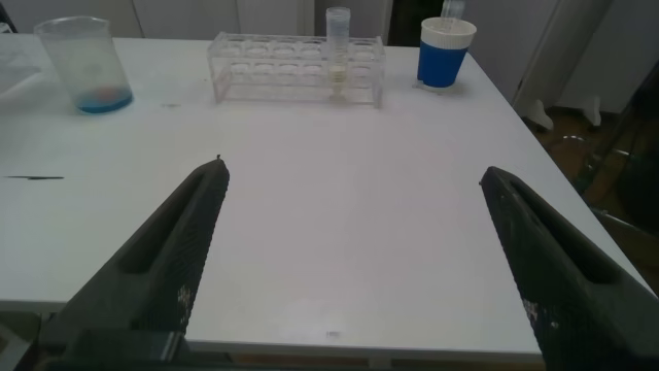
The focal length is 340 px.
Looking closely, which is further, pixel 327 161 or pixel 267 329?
pixel 327 161

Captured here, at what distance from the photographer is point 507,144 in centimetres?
41.5

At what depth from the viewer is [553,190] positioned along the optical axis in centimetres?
35.4

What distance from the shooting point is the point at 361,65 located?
0.457 metres

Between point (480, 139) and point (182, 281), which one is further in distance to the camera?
point (480, 139)

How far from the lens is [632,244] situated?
118.4 centimetres

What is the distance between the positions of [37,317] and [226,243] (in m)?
0.156

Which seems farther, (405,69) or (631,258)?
(631,258)

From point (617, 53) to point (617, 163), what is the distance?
0.564 metres

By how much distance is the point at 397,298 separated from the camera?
0.857 feet

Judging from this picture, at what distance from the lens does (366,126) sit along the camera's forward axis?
44.1 cm

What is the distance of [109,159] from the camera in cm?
37.9

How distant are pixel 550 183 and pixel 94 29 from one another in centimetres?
56.0

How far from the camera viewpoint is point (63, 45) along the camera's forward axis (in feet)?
1.268

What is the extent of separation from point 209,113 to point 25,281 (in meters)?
0.272

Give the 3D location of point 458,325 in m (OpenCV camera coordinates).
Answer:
(0.098, 0.101, 0.246)

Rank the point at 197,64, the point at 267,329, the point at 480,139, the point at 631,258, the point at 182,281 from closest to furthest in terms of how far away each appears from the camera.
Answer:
1. the point at 182,281
2. the point at 267,329
3. the point at 480,139
4. the point at 197,64
5. the point at 631,258

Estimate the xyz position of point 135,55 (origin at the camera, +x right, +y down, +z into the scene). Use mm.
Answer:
(-348, -242, 601)

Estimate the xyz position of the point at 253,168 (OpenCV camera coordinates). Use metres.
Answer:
(-0.081, -0.022, 0.372)

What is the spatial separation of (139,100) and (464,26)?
488 mm

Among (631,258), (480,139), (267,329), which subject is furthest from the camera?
(631,258)

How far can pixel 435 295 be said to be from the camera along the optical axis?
263 mm

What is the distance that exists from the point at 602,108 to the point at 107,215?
227.8 cm
